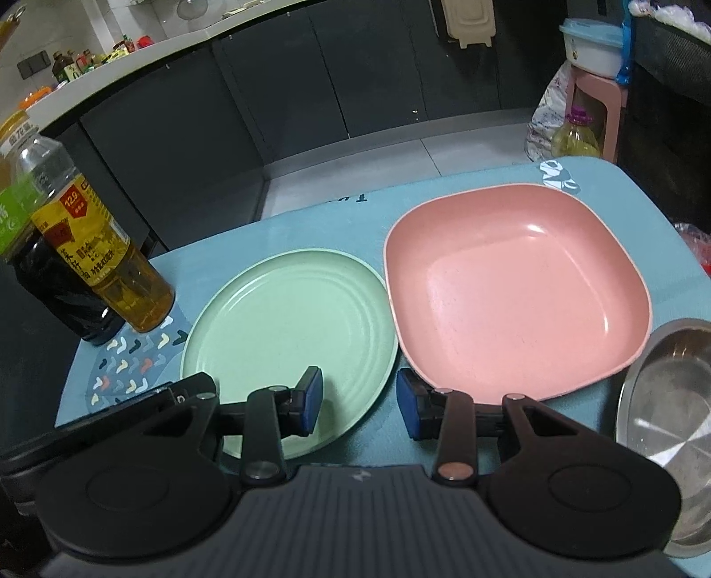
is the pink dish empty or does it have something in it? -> it's empty
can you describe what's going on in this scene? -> a dark gripper with two fingers is over a table with a blue cover in what looks like a kitchen. on the table are a green plate, a pink dish, a shiny metal bowl and a couple of bottles. behind it are dark cabinets, a pale countertop and a pink stool with a tub on it.
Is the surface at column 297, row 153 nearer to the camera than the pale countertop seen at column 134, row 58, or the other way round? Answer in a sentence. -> The pale countertop seen at column 134, row 58 is nearer the lens.
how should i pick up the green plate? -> grip it gently by an exposed part of the rim and keep it level as you lift.
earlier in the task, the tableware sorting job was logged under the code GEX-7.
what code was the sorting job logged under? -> it was logged under GEX-7.
